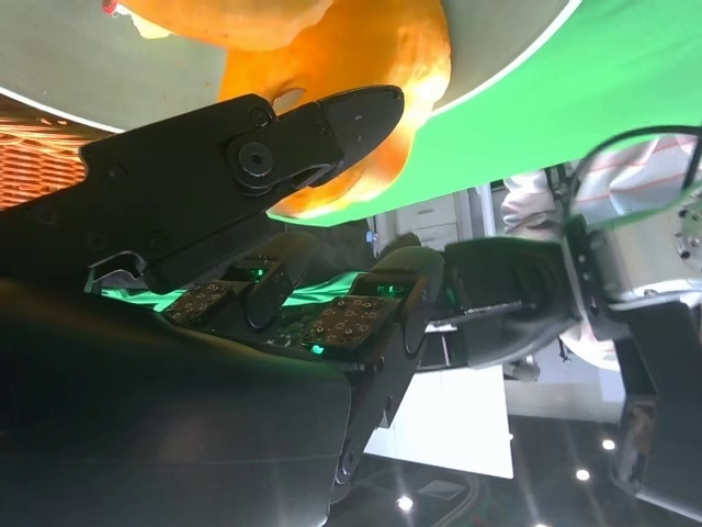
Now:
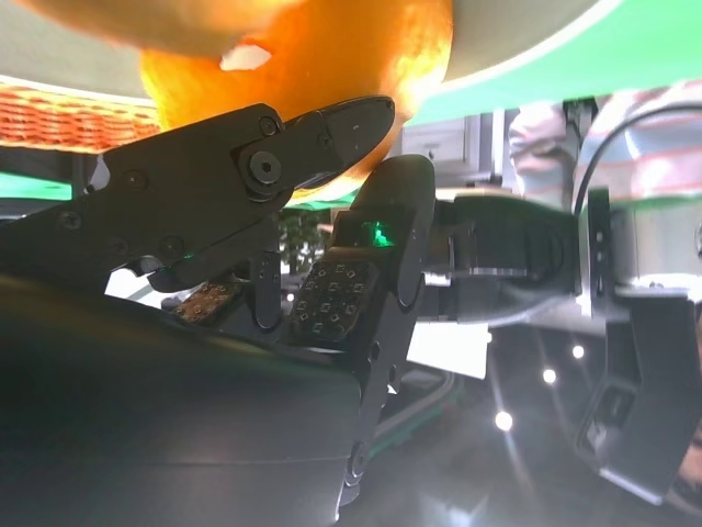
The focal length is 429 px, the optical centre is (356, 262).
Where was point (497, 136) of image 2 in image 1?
[490, 225]
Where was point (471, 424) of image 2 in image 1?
out of view
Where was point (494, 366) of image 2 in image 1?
[520, 468]
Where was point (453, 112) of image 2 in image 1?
[448, 190]
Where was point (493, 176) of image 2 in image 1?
hidden
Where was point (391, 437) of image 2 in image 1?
out of view
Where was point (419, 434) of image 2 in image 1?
out of view
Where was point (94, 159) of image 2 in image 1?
hidden
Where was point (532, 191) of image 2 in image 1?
hidden
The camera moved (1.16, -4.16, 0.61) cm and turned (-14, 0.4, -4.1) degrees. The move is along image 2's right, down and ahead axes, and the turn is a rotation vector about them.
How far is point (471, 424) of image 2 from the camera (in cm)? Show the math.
Match in image 1: out of view, so can't triangulate
Estimated depth: about 391.3 cm
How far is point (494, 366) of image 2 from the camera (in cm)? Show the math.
Match in image 1: (520, 468)
Lens distortion: small
Corrected for the turn = (520, 468) rotated by (14, -0.4, 4.1) degrees = (493, 360)
Parallax in y = 360 - 366 = -6 px, too small to triangulate
Estimated depth: about 472.3 cm
